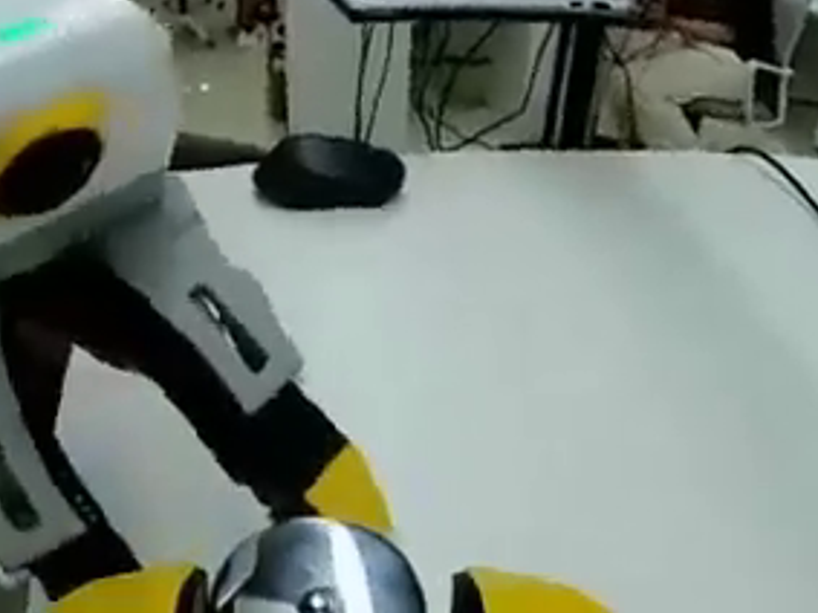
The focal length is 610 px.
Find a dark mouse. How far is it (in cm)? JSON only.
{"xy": [307, 172], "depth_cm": 39.1}
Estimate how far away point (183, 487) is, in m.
0.232
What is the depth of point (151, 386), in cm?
27.6
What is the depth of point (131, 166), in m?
0.112
